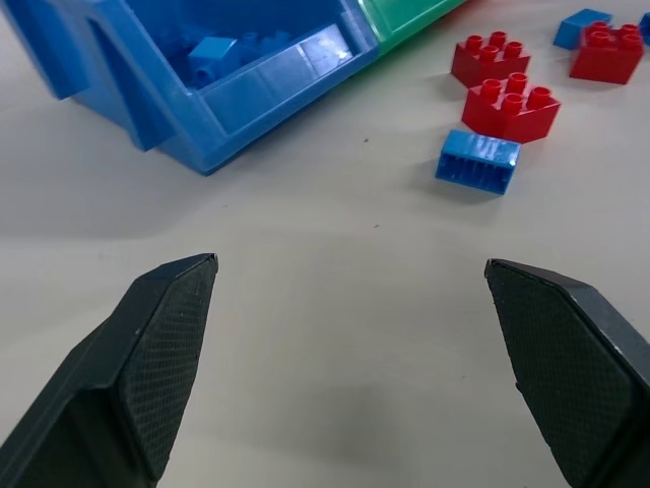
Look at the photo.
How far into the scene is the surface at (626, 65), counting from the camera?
about 23.1 cm

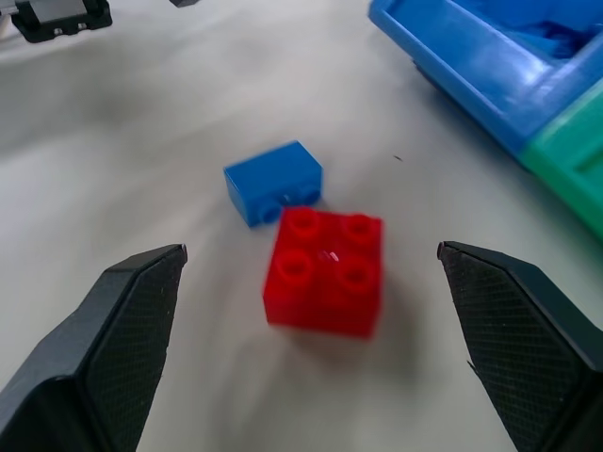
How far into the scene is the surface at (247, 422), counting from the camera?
about 10.0 cm

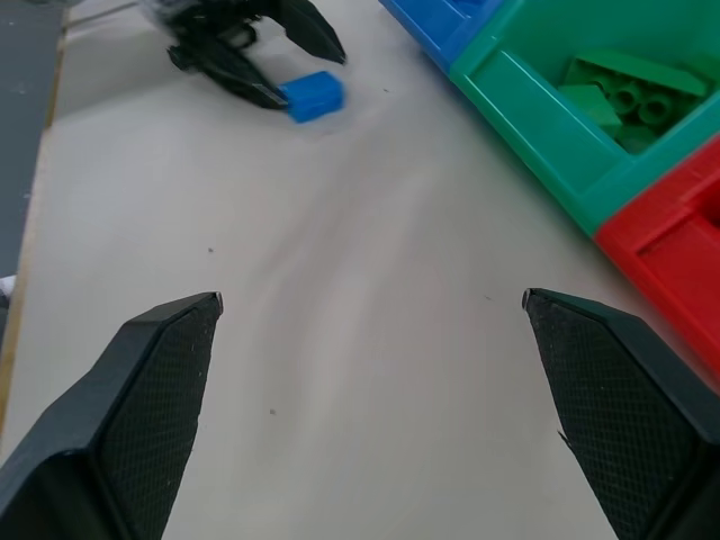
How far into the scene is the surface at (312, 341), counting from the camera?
about 18.0 cm

